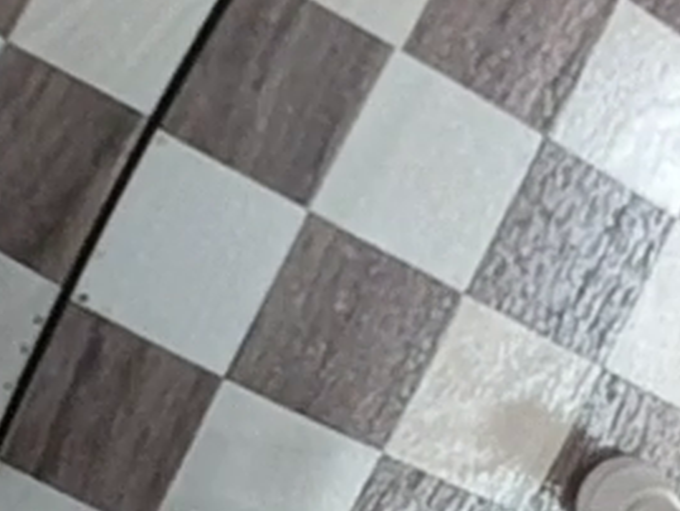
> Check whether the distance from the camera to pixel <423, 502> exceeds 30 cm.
no
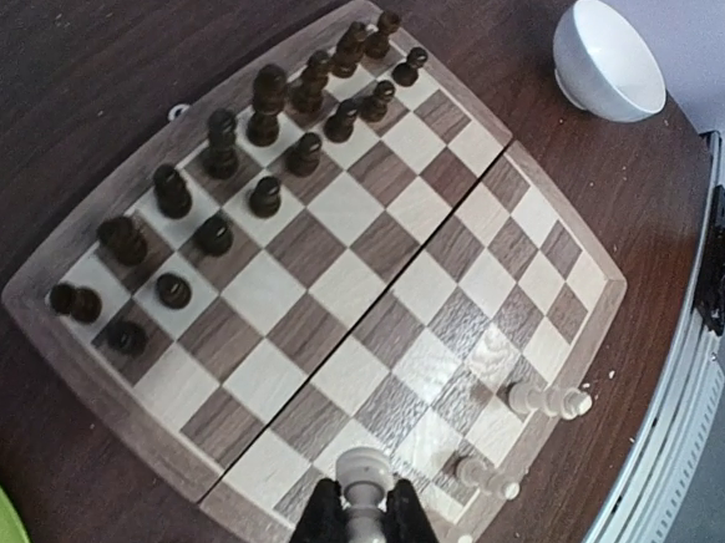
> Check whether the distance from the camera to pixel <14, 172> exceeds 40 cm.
no
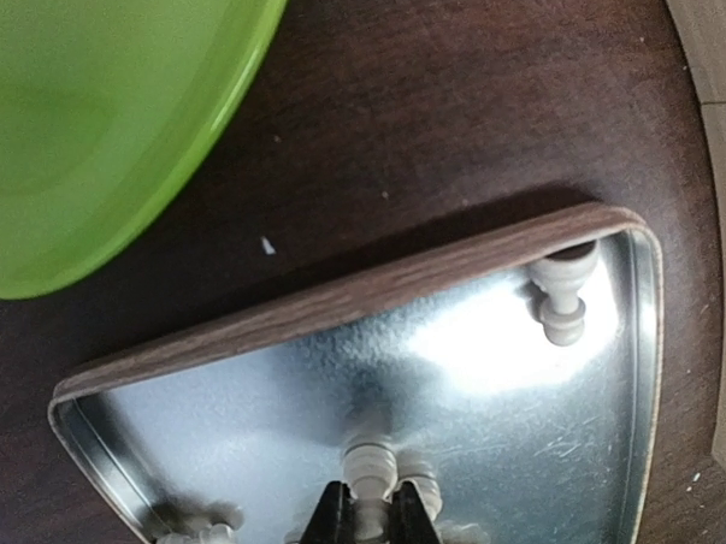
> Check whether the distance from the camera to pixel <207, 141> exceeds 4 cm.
yes
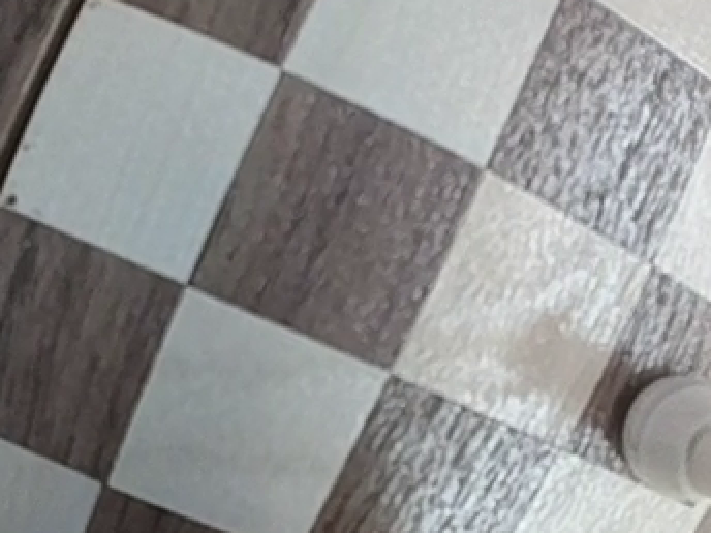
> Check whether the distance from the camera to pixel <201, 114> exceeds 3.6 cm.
yes
